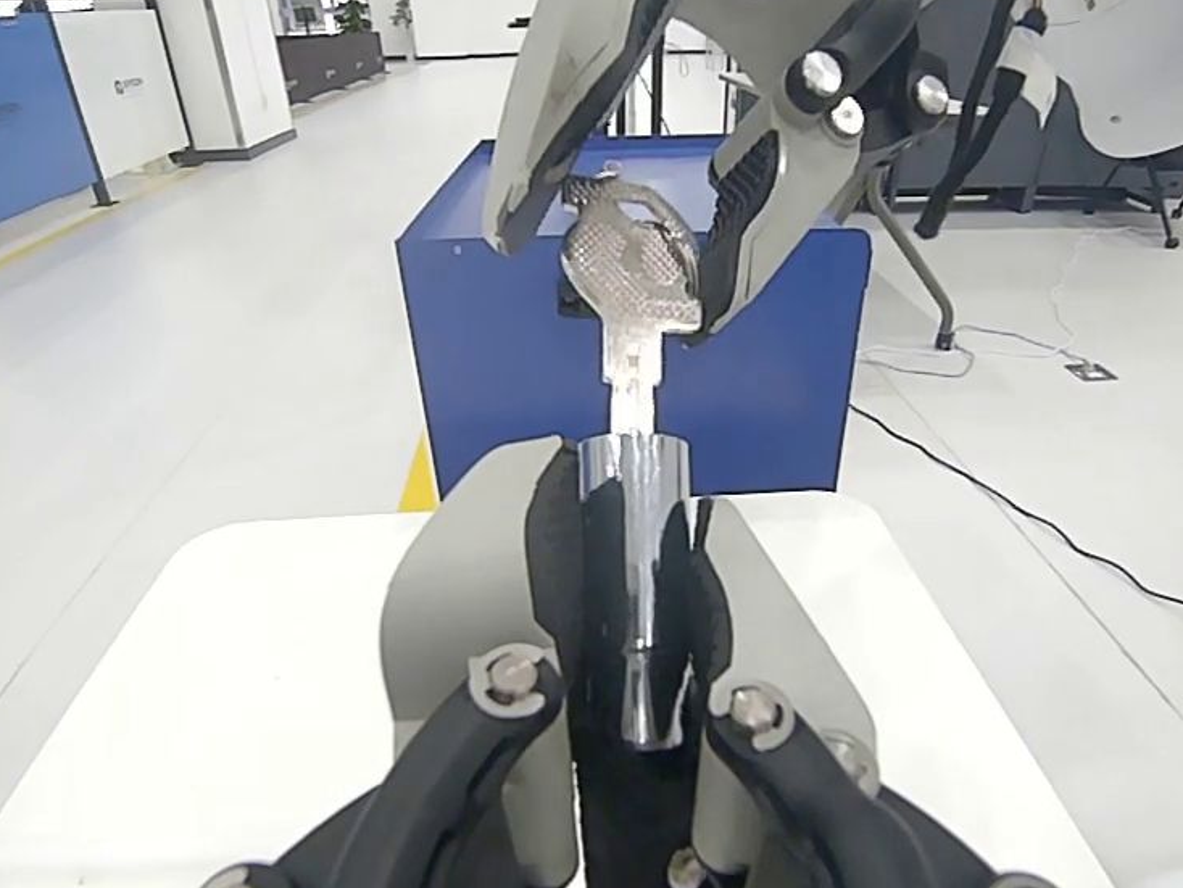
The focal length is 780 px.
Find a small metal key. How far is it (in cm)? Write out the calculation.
Location: (634, 273)
Edges: (590, 308), (699, 297)
Apparent span = √((699 − 590)² + (308 − 297)²) = 110 px
Real span ≈ 2.0 cm
Distance = focal length × real span / apparent span = 780 × 2.0 / 110 = 14.2 cm
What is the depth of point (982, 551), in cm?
166.6
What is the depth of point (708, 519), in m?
0.122
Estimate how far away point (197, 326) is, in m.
2.790
